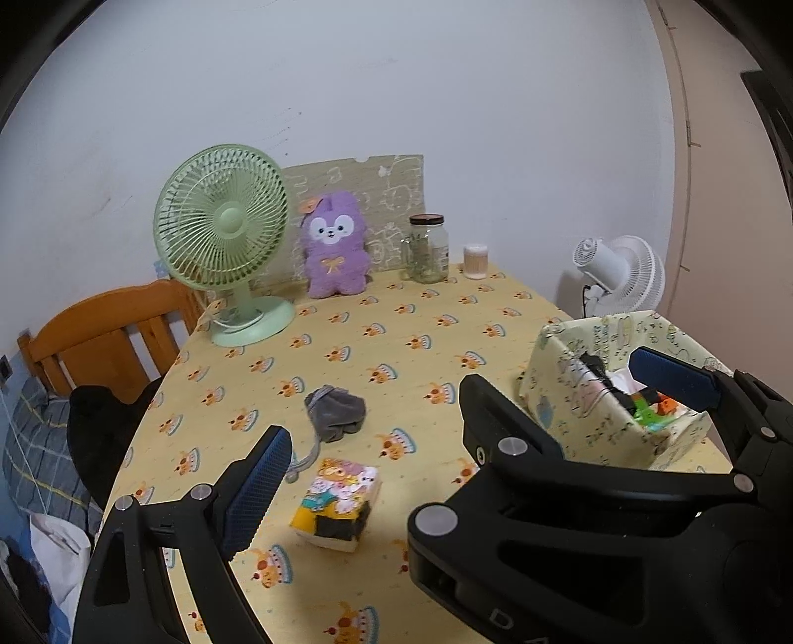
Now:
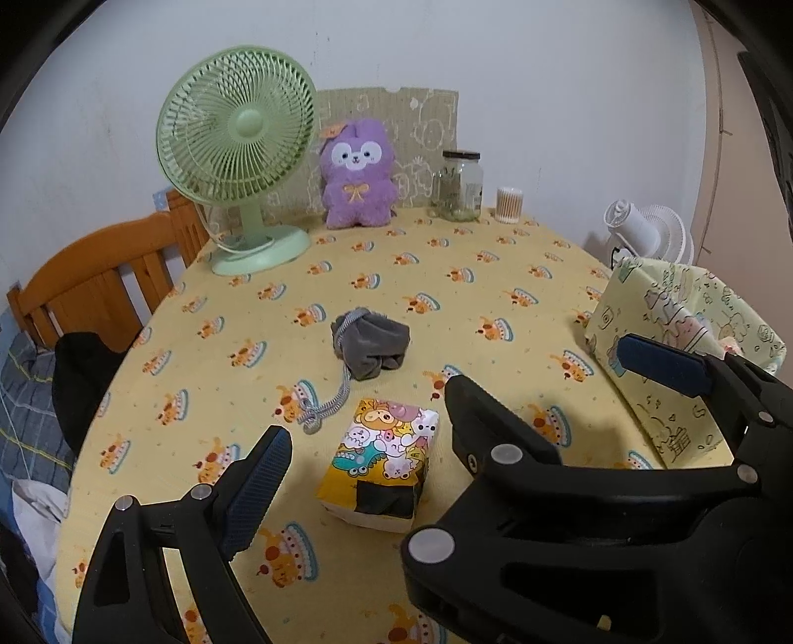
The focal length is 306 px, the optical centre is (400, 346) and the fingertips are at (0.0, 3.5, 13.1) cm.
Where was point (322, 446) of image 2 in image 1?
[298, 491]
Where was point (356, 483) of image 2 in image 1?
[315, 517]
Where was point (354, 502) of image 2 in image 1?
[314, 529]
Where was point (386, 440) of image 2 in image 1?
[338, 488]
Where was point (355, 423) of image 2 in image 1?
[318, 476]
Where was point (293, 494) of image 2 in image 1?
[275, 525]
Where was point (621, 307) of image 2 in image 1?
[543, 370]
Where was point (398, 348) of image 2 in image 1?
[355, 418]
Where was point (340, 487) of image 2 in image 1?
[305, 519]
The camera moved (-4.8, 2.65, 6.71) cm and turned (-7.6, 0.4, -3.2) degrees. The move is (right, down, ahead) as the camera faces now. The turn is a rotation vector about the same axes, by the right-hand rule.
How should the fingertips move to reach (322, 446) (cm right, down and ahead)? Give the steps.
In image 1: (298, 491)
Lens distortion: too large to triangulate
Depth by eye ≈ 18.9 cm
Right of the camera ≈ -5.1 cm
Down from the camera ≈ 6.6 cm
Offset = (right, down, depth) − fingertips = (-5.1, 6.6, 18.9) − (0.0, 3.5, 13.1) = (-5.1, 3.1, 5.8) cm
Between the fingers? no
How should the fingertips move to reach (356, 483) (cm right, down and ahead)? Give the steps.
In image 1: (315, 517)
Lens distortion: too large to triangulate
Depth by eye ≈ 14.3 cm
Right of the camera ≈ -2.2 cm
Down from the camera ≈ 7.0 cm
Offset = (right, down, depth) − fingertips = (-2.2, 7.0, 14.3) − (0.0, 3.5, 13.1) = (-2.2, 3.5, 1.2) cm
Between the fingers? no
